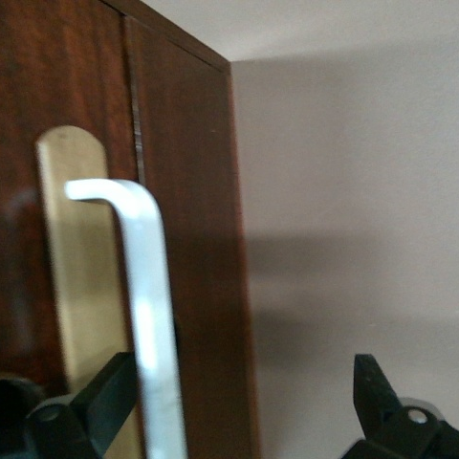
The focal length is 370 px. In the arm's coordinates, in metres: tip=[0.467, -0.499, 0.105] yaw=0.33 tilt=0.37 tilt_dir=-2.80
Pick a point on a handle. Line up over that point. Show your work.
Handle: pixel (136, 207)
Spot straight below the gripper: (311, 303)
Gap right in the image ≈ -0.024 m
Gap up in the image ≈ 0.075 m
Image right, in the arm's axes = (cos(yaw), sin(yaw)) = (cos(0.33), sin(0.33)) = (0.946, 0.324)
Image up, in the arm's axes = (-sin(yaw), cos(yaw)) = (-0.324, 0.946)
Move = gap right × image right + gap up × image up = -0.024 × (0.946, 0.324) + 0.075 × (-0.324, 0.946) = (-0.047, 0.063) m
Goal = tip + move = (0.467, -0.499) + (-0.047, 0.063) = (0.420, -0.436) m
Distance to move = √((-0.047)² + 0.063²) = 0.079 m
Already lined up (within 0.02 m)? 0.079 ≥ 0.02, so no
